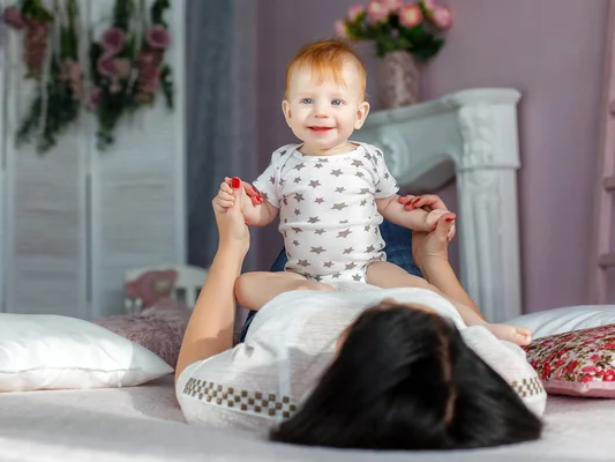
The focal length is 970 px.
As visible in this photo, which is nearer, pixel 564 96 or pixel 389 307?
pixel 389 307

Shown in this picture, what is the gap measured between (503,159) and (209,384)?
214cm

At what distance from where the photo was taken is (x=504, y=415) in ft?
3.65

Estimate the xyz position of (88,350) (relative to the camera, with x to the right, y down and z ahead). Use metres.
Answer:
(-0.40, 0.22, 1.76)

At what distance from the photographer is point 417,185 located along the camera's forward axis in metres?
3.59

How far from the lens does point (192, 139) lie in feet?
14.6

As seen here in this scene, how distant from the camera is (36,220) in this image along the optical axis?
13.4ft

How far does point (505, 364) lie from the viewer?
127 centimetres

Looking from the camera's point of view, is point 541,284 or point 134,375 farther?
point 541,284

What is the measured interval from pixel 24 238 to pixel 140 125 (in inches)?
28.0

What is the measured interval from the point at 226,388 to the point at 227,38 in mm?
3377

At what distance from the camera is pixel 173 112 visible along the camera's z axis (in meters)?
4.33

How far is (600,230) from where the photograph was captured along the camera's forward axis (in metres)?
2.89

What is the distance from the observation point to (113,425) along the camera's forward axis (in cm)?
125

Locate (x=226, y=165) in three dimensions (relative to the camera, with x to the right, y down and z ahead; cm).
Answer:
(-37, -30, 441)

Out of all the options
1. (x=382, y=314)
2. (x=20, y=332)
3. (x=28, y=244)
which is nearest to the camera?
(x=382, y=314)

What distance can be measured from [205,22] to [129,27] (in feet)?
1.13

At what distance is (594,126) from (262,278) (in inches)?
70.7

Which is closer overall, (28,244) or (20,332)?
(20,332)

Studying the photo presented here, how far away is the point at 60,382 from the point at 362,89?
2.44ft

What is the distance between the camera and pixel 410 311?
1098 mm

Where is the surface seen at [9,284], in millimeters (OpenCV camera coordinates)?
(-1240, 224, 4035)

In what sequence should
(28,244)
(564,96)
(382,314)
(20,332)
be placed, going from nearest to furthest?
(382,314), (20,332), (564,96), (28,244)
